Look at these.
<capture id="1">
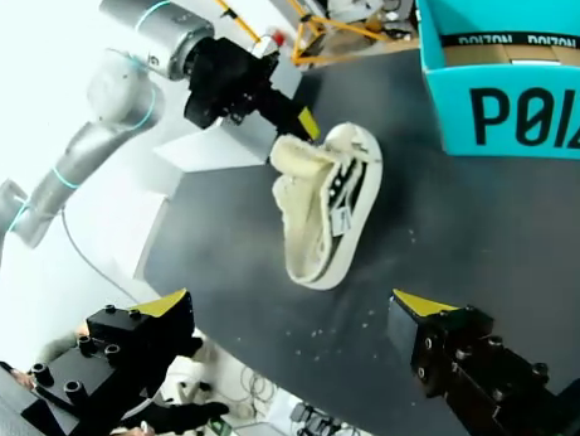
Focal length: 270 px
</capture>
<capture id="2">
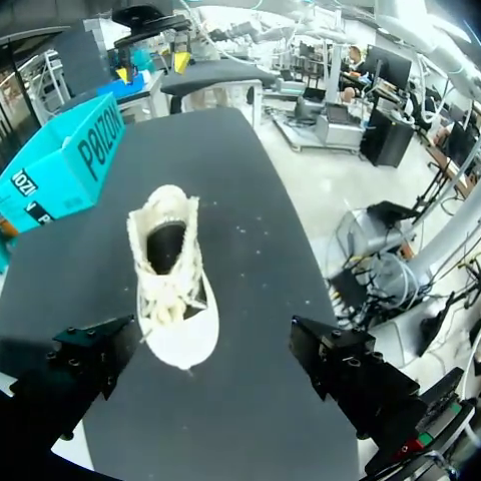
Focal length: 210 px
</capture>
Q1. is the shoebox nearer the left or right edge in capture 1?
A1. right

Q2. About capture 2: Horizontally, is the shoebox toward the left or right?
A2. left

